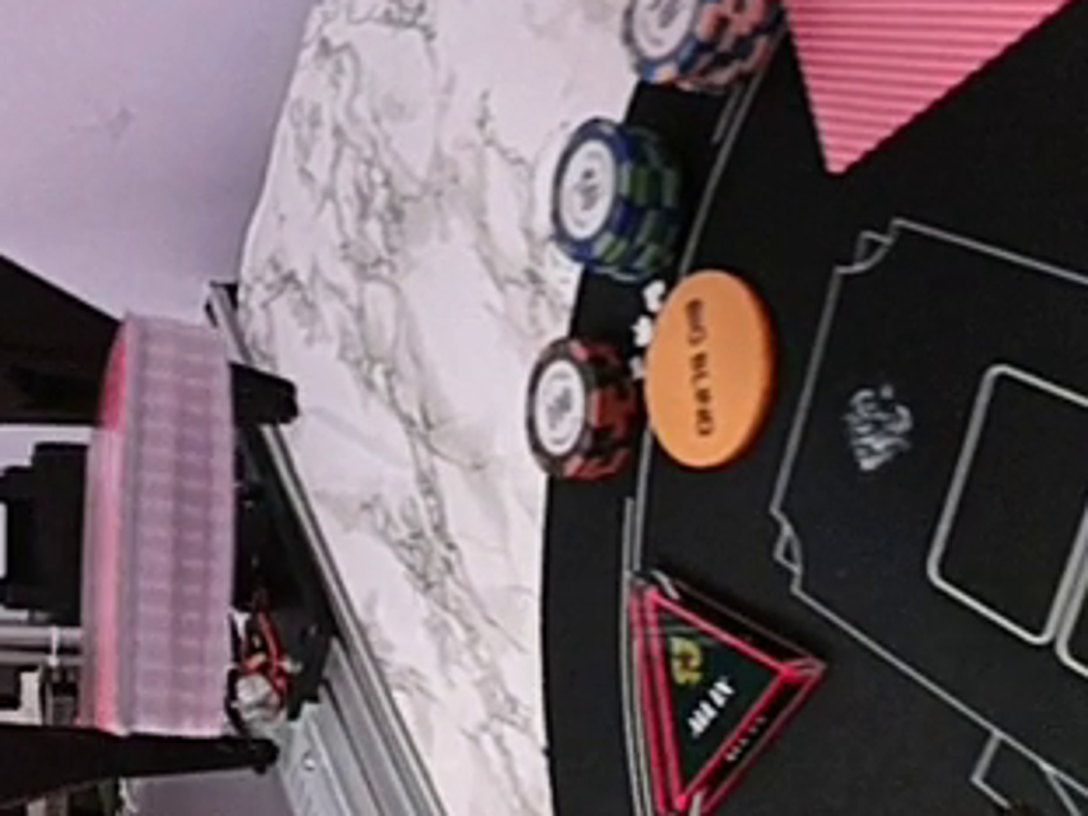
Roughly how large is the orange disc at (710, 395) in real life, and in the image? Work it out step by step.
Actual span ~ 4.8 cm
Edges: (710, 271), (710, 464)
Span in the image = 464 - 271 = 193 px
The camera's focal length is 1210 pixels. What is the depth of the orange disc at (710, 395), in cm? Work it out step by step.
Depth = focal length * actual span / span in the image = 1210 * 4.8 / 193 = 30.1 cm
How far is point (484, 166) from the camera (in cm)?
43.5
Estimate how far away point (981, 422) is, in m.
0.23
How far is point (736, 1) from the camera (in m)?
0.29
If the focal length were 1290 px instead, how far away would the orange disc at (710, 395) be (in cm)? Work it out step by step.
Depth = focal length * actual span / span in the image = 1290 * 4.8 / 193 = 32.1 cm
